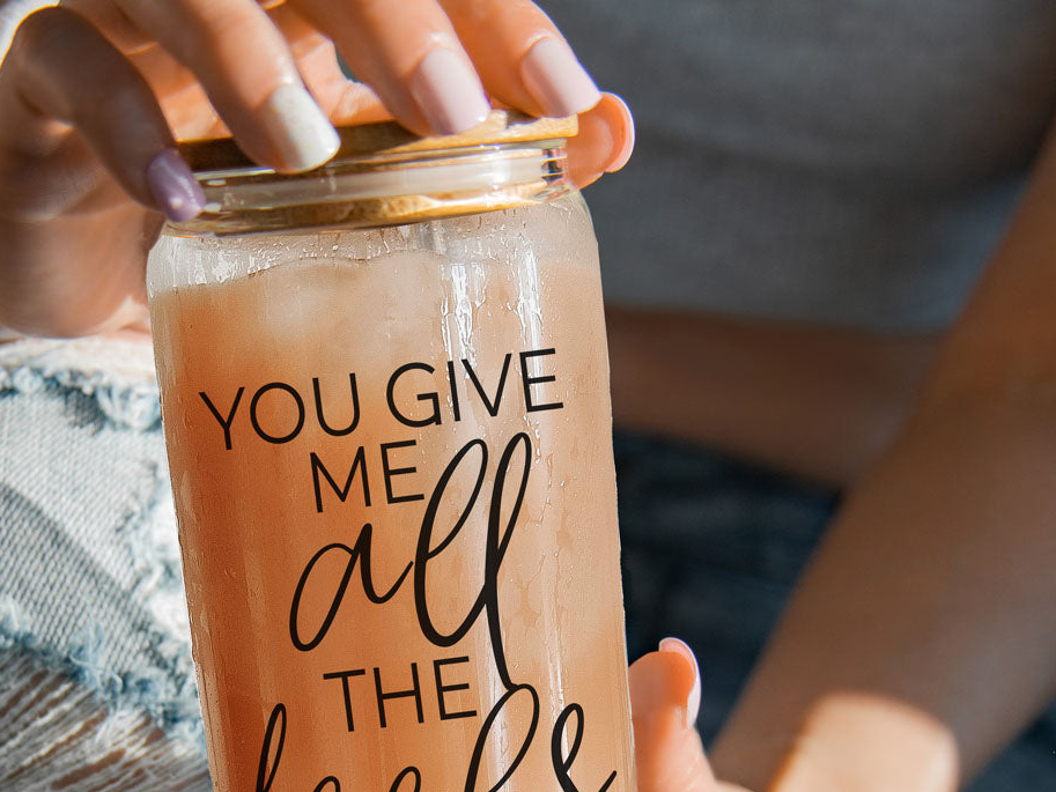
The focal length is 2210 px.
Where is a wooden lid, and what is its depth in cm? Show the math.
Position in the image: (394, 141)
Endpoints: (187, 156), (577, 126)
Apparent size = √((577 − 187)² + (156 − 126)²) = 391 px
Real size ≈ 6.2 cm
Distance = focal length × real size / apparent size = 2210 × 6.2 / 391 = 35.0 cm
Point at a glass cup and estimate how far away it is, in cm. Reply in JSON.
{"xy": [408, 620], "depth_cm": 36.8}
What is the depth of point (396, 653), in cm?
36.8
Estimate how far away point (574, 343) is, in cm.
37.3
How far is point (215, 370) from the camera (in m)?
0.366
